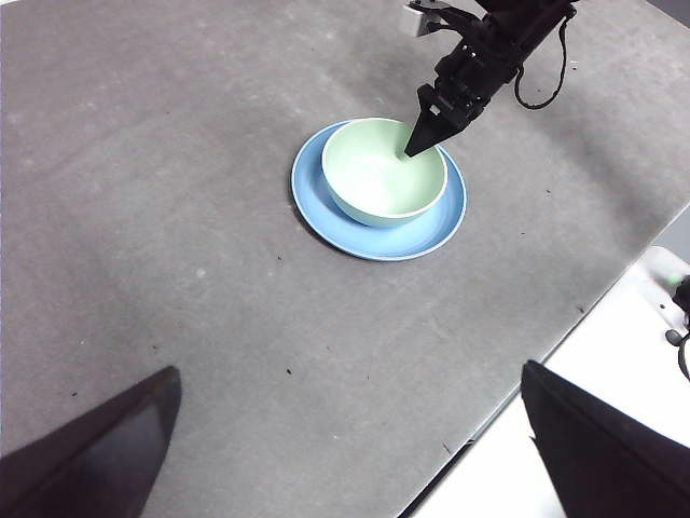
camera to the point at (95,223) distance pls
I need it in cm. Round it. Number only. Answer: 51
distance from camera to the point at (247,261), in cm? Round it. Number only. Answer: 51
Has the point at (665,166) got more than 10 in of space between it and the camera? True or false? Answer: True.
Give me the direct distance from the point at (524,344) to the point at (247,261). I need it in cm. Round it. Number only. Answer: 30
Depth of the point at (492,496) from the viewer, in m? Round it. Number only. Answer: 0.43
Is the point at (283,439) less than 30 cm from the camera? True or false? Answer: False.
